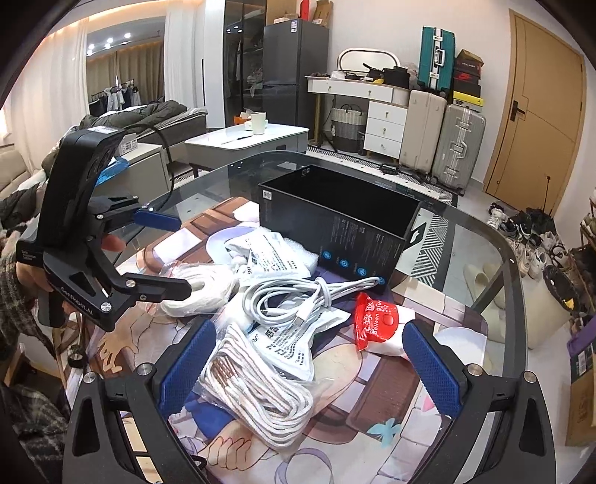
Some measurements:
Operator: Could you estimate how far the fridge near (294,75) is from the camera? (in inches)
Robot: approximately 66.8 inches
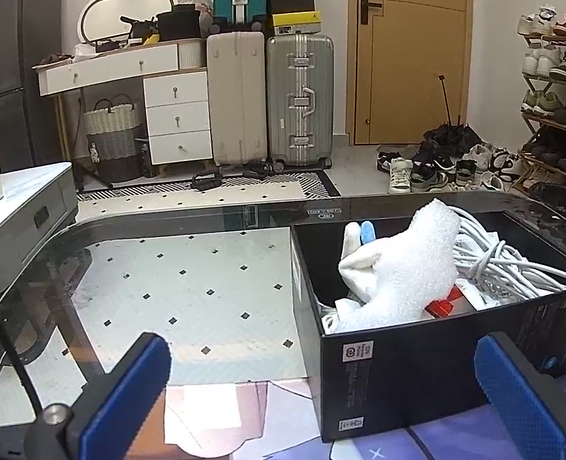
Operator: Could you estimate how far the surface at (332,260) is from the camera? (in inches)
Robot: approximately 9.4 inches
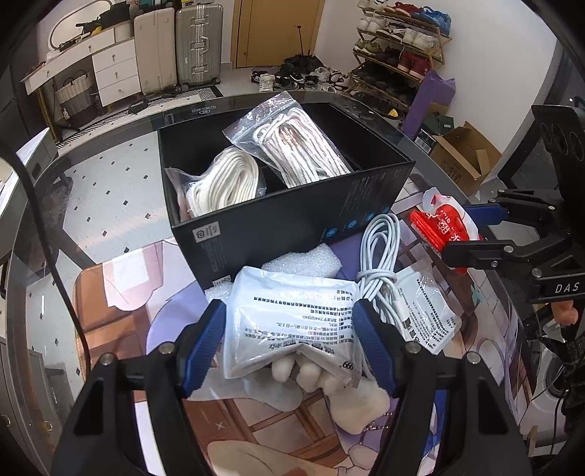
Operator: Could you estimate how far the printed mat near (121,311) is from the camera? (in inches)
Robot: approximately 5.0 inches
